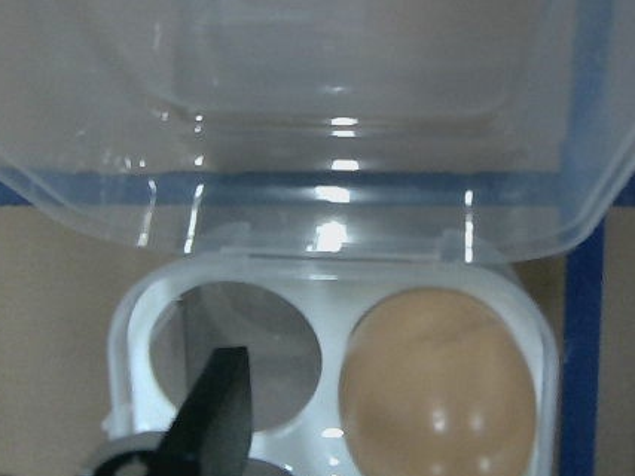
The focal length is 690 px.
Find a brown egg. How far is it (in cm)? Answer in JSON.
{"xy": [436, 386], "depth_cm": 12.9}
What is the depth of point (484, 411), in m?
0.12
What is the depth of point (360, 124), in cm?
17.8
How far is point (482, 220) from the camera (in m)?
0.18
